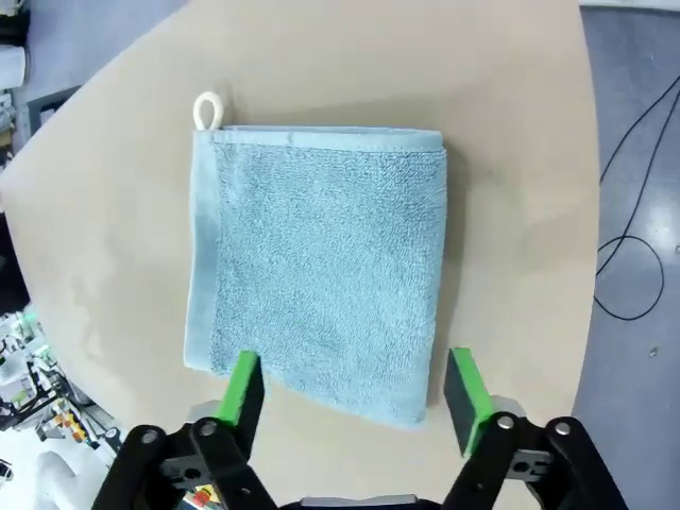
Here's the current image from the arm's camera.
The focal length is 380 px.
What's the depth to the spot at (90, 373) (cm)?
67.8 cm
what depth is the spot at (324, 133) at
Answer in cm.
18.1 cm
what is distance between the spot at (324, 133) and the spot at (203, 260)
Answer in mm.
126 mm
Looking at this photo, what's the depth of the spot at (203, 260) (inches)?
9.8 in
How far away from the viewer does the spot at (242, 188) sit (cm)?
22.6 cm
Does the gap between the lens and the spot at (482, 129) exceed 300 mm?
no
